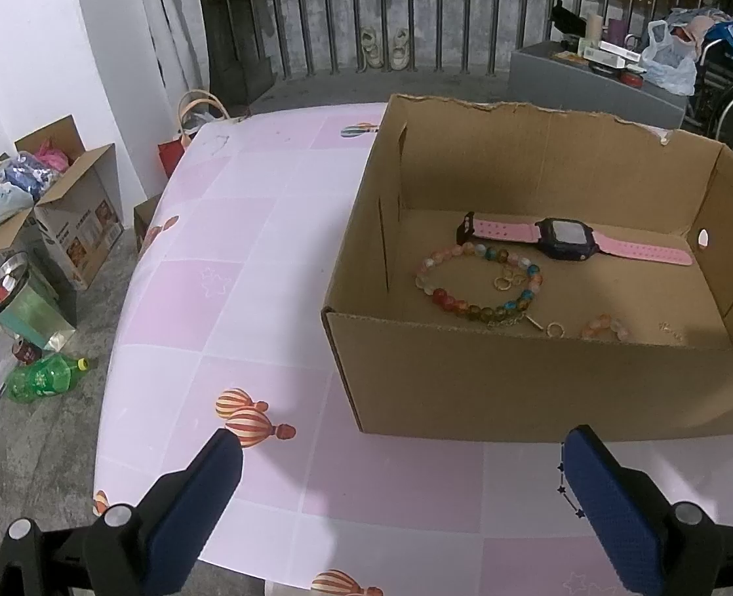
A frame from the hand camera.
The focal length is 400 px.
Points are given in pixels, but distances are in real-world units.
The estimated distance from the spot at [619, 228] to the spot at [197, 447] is 0.390m.
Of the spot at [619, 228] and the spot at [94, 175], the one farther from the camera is the spot at [94, 175].
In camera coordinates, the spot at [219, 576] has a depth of 0.552m.
